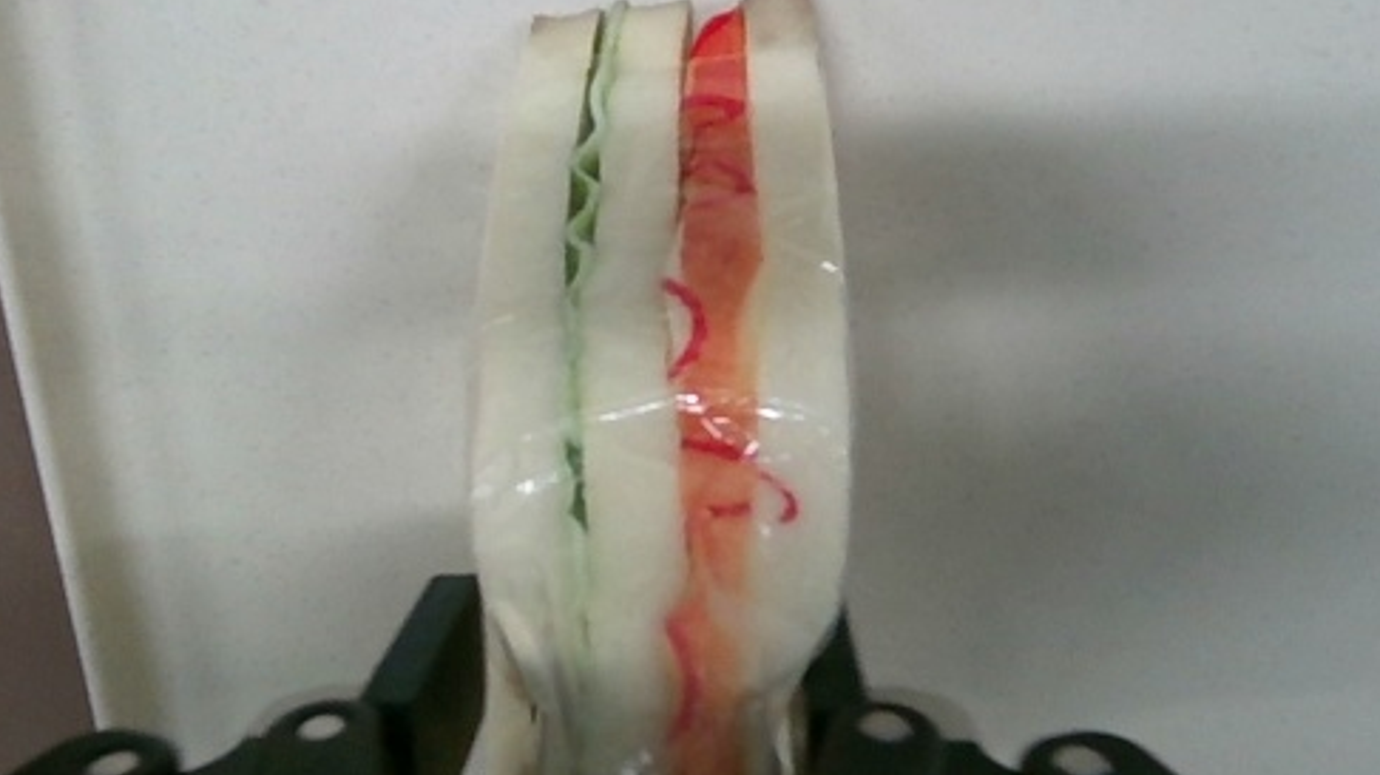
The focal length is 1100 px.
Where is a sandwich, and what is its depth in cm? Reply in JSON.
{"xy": [657, 432], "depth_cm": 12.9}
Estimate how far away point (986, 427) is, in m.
0.203
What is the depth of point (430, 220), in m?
0.194
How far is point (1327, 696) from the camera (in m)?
0.216
